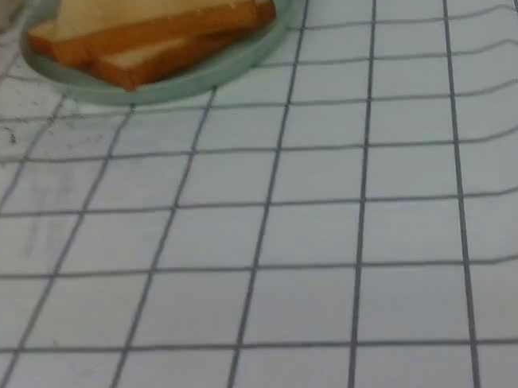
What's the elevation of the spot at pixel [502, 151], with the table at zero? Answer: ~0.0 centimetres
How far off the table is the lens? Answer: ~25.9 centimetres
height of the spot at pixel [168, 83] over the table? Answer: ~1.7 centimetres
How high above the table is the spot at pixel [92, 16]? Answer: ~4.3 centimetres
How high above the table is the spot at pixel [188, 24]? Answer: ~3.7 centimetres
